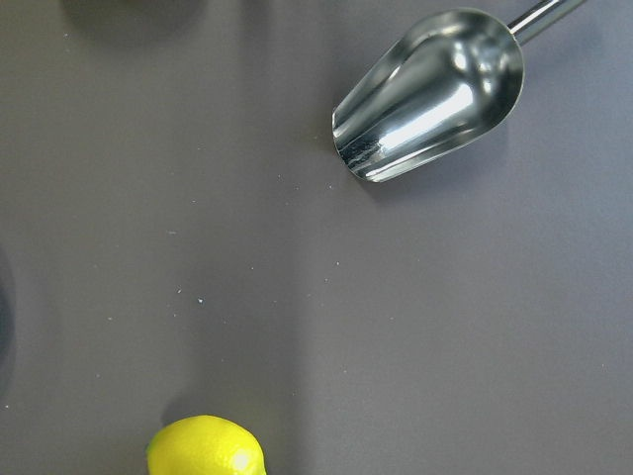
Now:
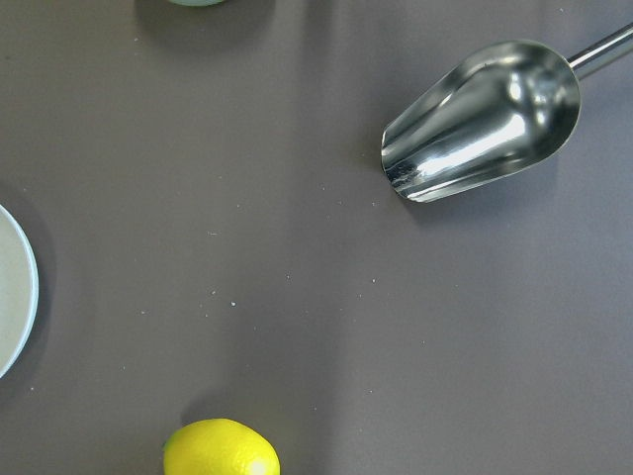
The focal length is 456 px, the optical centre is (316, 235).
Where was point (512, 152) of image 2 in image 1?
[463, 123]
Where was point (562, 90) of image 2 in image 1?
[505, 57]
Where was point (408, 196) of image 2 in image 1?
[365, 176]
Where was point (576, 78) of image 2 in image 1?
[517, 44]
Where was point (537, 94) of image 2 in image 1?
[481, 62]
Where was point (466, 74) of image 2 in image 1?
[411, 46]
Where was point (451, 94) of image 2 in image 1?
[399, 67]
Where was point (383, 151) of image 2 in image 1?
[335, 132]
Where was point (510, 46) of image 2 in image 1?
[451, 15]
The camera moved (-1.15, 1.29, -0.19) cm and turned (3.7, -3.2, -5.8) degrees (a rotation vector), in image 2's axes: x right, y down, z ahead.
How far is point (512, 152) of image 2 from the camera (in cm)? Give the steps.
In image 1: (463, 123)
Lens distortion: small
Corrected for the turn = (463, 123) rotated by (-3.7, 3.2, 5.8) degrees = (499, 169)
Parallax in y = 169 − 152 = 17 px
Pixels from centre = 169 − 235 = -66 px
Depth = (focal length × move down − pixels from centre × move ahead) / parallax = (456 × 1.29 − (-66) × (-0.19)) / 17 = (588.24 − 12.54) / 17 = 575.7 / 17 = 33.9 cm
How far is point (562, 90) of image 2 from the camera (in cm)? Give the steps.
In image 1: (505, 57)
Lens distortion: small
Corrected for the turn = (505, 57) rotated by (-3.7, 3.2, 5.8) degrees = (547, 107)
Parallax in y = 107 − 90 = 17 px
Pixels from centre = 107 − 235 = -128 px
Depth = (focal length × move down − pixels from centre × move ahead) / parallax = (456 × 1.29 − (-128) × (-0.19)) / 17 = (588.24 − 24.32) / 17 = 563.92 / 17 = 33.2 cm
